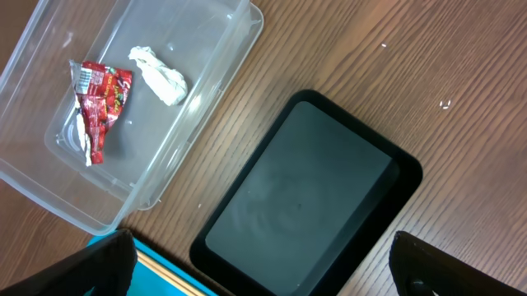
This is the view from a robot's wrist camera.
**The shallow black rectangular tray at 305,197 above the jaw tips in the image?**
Yes.

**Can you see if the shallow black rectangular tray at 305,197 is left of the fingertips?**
no

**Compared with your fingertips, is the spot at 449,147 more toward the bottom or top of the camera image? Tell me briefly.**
The spot at 449,147 is closer to the top edge than the fingertips.

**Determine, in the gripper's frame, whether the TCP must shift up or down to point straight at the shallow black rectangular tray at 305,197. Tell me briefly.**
Shift down.

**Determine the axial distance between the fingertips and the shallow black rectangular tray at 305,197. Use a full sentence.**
The forward offset of the shallow black rectangular tray at 305,197 from the gripper's fingertips along the tool axis is 0.232 m.

